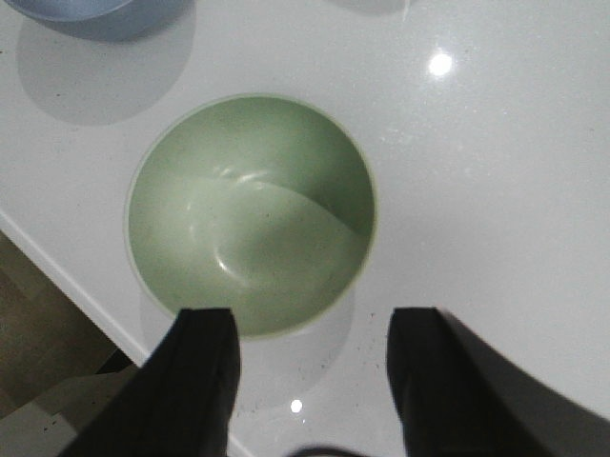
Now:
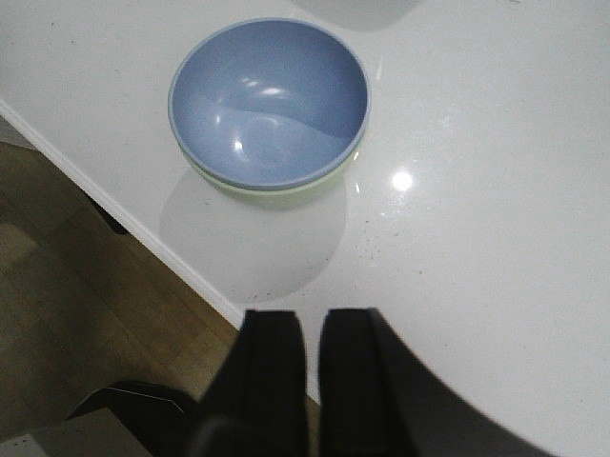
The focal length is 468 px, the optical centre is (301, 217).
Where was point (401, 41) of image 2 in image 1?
[425, 37]
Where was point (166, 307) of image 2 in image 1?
hidden
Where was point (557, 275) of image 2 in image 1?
[607, 395]
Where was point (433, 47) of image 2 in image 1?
[468, 45]
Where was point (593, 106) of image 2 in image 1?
out of view
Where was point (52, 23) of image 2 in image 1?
out of view
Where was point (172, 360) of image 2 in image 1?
hidden
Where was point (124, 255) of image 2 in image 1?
hidden
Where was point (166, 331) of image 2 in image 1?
hidden
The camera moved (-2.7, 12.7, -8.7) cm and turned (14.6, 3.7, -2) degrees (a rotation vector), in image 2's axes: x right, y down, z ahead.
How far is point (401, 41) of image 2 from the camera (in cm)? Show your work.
In image 1: (425, 37)
Lens distortion: small
Corrected for the turn = (425, 37) rotated by (-14.6, -3.7, 2) degrees = (390, 169)
Disparity in y = 169 - 41 = 128 px
Pixels from centre = 169 - 217 = -48 px
Depth = (focal length · move down - pixels from centre · move ahead) / disparity = (468 · 12.7 - (-48) · (-8.7)) / 128 = (5943.6 - 417.6) / 128 = 5526 / 128 = 43.2 cm
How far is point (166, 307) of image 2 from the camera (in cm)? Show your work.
In image 1: hidden, so can't triangulate
Depth by eye ≈ 111.3 cm
